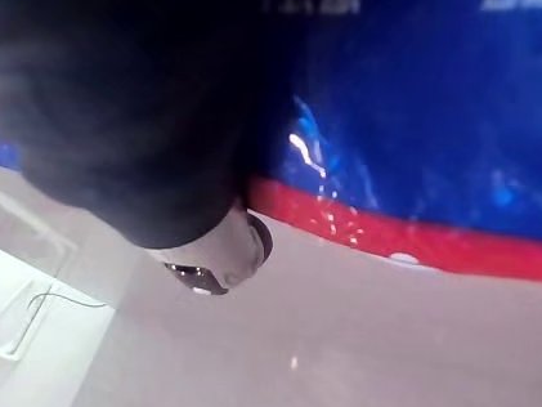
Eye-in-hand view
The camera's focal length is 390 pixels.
the toothpaste tube at [464, 92] z-depth (centimetres) = 5.9
distance from camera to the spot at [534, 153] (centimetres) = 5.8
the spot at [157, 170] z distance from camera (centimetres) = 6.9
camera range to the spot at [492, 208] (centimetres) = 6.4
the spot at [397, 130] depth value (centimetres) = 6.7
distance from camera to the spot at [234, 133] (centimetres) = 7.7
the spot at [56, 164] distance from viewpoint (centimetres) = 6.2
